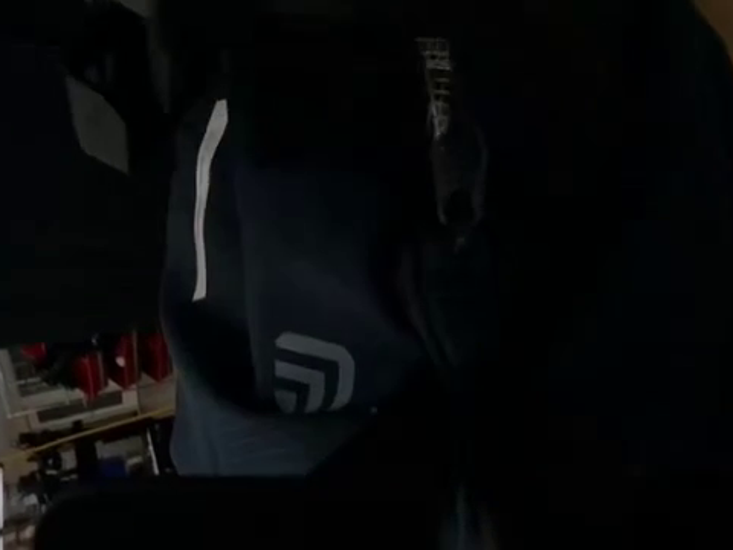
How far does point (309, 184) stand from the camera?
4.77 inches

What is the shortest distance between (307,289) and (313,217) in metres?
0.02

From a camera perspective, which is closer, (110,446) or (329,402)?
(329,402)

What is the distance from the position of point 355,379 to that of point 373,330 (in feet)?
0.05

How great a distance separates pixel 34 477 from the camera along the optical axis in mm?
2977

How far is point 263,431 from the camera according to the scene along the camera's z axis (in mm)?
130

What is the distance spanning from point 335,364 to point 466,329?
0.112 feet

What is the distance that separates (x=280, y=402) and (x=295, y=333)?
0.062 ft

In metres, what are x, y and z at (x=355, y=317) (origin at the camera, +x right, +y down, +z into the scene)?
(-0.002, 0.010, 0.116)

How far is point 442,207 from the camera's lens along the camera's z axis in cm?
11.7

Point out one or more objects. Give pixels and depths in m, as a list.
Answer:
- white logo (313, 375): 0.122 m

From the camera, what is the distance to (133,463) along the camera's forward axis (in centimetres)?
326.3

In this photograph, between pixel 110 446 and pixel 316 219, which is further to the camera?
pixel 110 446

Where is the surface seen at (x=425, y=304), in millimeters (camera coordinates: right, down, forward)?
(13, 6, 107)

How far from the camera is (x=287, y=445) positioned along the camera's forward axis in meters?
0.13

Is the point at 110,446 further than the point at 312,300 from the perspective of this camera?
Yes

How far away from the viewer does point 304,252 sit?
121 mm

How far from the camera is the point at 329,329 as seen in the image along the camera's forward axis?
11.9 centimetres
